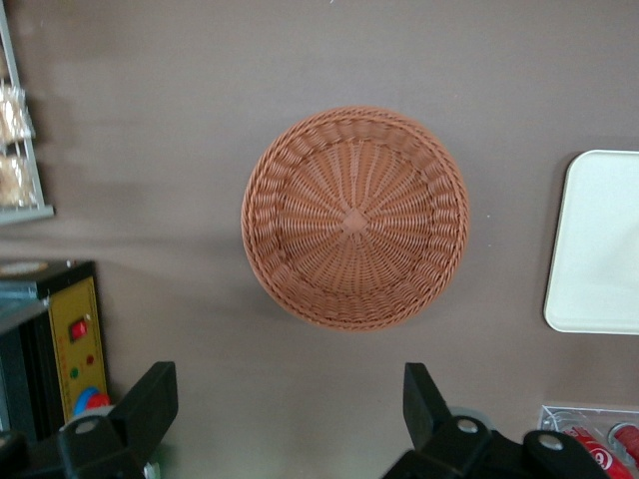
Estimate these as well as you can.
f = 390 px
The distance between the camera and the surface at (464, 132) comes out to 53.0 cm.
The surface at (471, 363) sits 60.0 cm from the camera.
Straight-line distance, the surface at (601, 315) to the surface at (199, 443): 66.4 cm.
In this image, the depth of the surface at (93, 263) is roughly 57.4 cm.
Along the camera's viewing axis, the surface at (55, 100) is 52.9 cm out.
